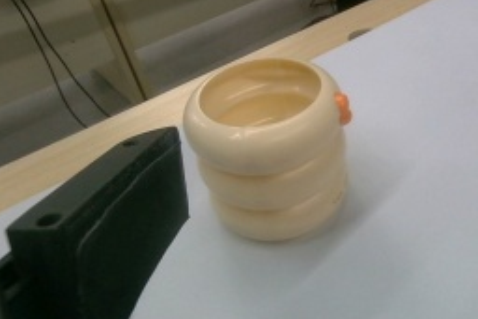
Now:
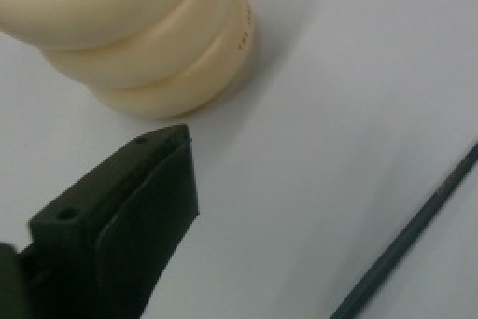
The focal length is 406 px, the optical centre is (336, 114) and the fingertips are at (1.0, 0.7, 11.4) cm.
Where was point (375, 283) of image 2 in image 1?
out of view
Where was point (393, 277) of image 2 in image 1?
out of view
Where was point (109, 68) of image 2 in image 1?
[245, 191]
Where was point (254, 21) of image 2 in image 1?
[347, 187]
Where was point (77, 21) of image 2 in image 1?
[243, 155]
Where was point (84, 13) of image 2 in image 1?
[251, 152]
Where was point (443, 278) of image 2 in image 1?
out of view
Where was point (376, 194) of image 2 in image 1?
out of view
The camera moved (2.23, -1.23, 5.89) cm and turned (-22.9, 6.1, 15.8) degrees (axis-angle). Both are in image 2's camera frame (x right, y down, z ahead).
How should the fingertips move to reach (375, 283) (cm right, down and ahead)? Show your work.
In image 1: out of view, so can't triangulate
Estimated depth ≈ 17.5 cm
Right of the camera = (x − centre x) × depth / focal length = (375 − 336) × 17.5 / 406 = 1.7 cm
Down from the camera = (y − centre y) × depth / focal length = (283 − 114) × 17.5 / 406 = 7.3 cm
From the fingertips = (right, down, depth) − fingertips = (1.7, 7.3, 17.5) − (1.0, 0.7, 11.4) = (0.7, 6.6, 6.1) cm
Is that point where the fingertips would close? no
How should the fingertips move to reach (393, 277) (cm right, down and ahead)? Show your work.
In image 1: out of view, so can't triangulate
Estimated depth ≈ 17.8 cm
Right of the camera = (x − centre x) × depth / focal length = (393 − 336) × 17.8 / 406 = 2.5 cm
Down from the camera = (y − centre y) × depth / focal length = (277 − 114) × 17.8 / 406 = 7.1 cm
From the fingertips = (right, down, depth) − fingertips = (2.5, 7.1, 17.8) − (1.0, 0.7, 11.4) = (1.5, 6.4, 6.4) cm
Is that point where the fingertips would close? no
